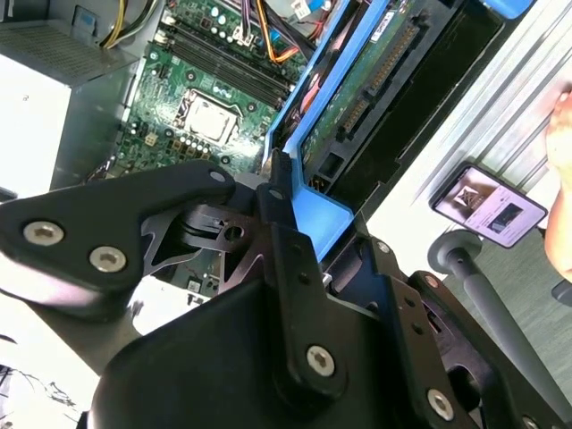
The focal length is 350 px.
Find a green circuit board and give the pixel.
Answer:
[357,94]

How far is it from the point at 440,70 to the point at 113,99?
350 mm

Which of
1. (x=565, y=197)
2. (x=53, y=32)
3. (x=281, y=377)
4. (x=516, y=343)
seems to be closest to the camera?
(x=281, y=377)

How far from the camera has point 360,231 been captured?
0.130m

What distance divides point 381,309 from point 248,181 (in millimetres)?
61

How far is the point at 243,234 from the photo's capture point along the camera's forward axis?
0.108 m

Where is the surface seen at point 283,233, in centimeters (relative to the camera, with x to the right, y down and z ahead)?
(0.0, 0.6, 9.3)

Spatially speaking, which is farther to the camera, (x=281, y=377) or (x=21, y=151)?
(x=21, y=151)

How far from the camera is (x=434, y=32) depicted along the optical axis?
0.362 feet

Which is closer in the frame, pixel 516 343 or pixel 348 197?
pixel 348 197

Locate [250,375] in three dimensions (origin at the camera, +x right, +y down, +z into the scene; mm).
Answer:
(-6, 29, 63)

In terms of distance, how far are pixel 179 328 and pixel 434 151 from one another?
0.461 metres

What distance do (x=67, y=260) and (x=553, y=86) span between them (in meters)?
0.533

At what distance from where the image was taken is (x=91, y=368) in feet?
0.194

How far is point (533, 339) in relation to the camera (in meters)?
2.002

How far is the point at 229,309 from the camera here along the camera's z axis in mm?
73

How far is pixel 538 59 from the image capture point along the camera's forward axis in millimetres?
405

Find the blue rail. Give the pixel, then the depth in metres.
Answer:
(313, 210), 0.129 metres

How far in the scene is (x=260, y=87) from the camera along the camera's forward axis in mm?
391
